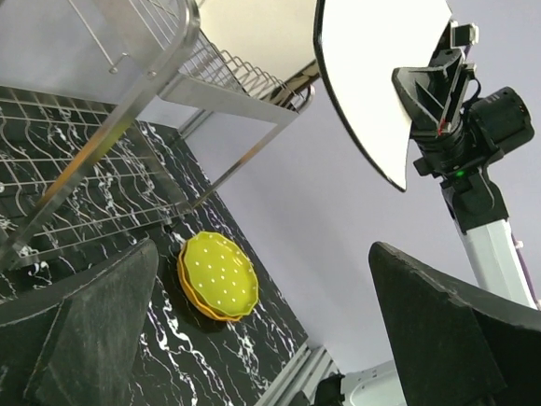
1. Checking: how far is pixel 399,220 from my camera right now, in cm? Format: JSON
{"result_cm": 88.1}
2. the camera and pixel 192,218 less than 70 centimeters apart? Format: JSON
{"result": false}
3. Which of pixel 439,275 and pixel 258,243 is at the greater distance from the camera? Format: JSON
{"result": "pixel 258,243"}
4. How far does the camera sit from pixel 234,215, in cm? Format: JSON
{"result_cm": 104.5}
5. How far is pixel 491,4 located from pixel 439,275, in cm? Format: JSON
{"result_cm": 91.2}
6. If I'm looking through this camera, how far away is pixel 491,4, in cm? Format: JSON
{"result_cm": 77.1}
